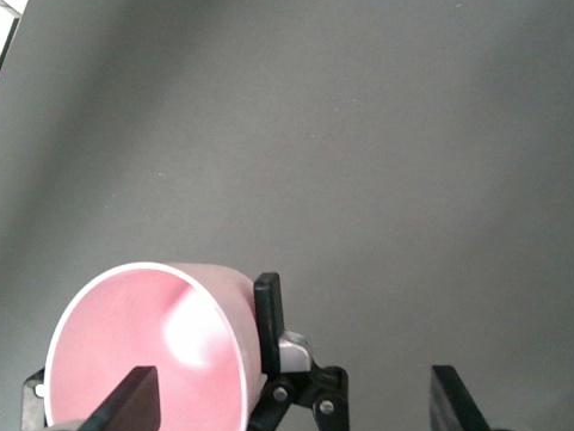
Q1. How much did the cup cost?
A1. Can't tell from the photo.

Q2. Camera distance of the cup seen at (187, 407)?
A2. 214 mm

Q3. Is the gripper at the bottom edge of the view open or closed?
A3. It looks open.

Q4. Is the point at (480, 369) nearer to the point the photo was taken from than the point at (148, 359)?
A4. no

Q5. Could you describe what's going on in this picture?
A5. A pink cup with its open end toward the camera is at the lower left, with black and metal mechanical parts beside it. Two dark gripper fingers poke in from the bottom edge. The rest of the view is mostly a plain grey surface.

